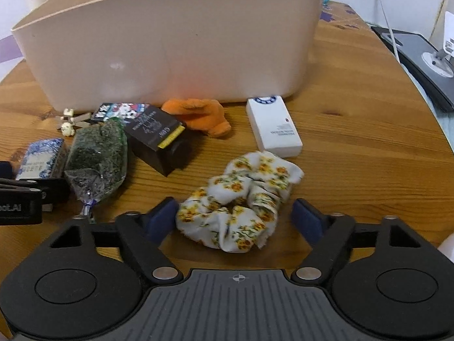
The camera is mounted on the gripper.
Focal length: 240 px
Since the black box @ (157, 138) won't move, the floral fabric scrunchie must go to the left in the image to meet it.
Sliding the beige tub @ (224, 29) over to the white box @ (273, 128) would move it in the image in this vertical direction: down.
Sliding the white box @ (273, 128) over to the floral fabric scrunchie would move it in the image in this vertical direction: down.
